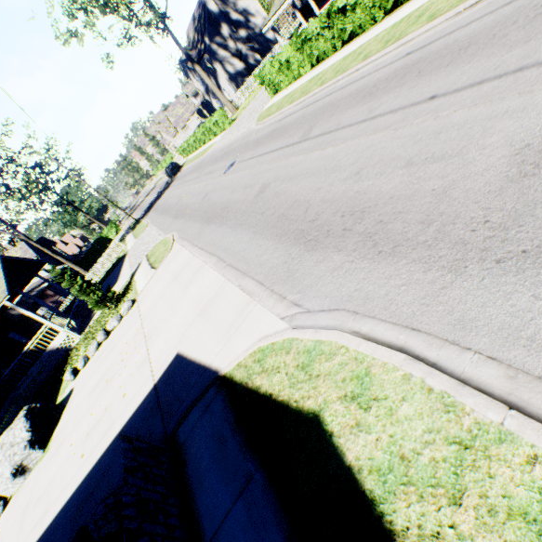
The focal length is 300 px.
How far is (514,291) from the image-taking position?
9.86 ft

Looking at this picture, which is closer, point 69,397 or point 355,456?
point 355,456

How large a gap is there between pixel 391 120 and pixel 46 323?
20586mm

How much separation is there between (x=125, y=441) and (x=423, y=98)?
8.73 meters

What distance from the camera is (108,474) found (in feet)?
20.9

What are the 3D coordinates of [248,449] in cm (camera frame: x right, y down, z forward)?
(-30, 242, 400)

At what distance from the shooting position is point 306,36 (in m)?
15.6

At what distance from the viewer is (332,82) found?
12432mm

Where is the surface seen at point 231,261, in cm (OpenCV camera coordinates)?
(-113, -26, 860)

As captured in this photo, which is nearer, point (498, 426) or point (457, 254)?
point (498, 426)

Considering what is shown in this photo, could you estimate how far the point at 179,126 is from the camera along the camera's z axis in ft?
210

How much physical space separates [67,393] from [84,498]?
7.99 meters

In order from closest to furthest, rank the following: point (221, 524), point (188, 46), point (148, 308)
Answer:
point (221, 524) < point (148, 308) < point (188, 46)

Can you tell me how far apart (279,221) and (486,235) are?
5.05 metres

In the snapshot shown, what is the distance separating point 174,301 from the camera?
9.96 meters

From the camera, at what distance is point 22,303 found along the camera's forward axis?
1373 inches

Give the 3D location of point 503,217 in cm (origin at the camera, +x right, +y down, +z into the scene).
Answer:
(276, -64, 357)

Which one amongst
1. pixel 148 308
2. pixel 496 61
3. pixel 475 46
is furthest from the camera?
pixel 148 308

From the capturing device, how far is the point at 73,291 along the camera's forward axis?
15240 mm

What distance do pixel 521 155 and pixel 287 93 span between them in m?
17.1

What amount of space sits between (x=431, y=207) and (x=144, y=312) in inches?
428

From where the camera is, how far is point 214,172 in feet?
67.1

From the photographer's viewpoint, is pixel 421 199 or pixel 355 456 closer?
pixel 355 456
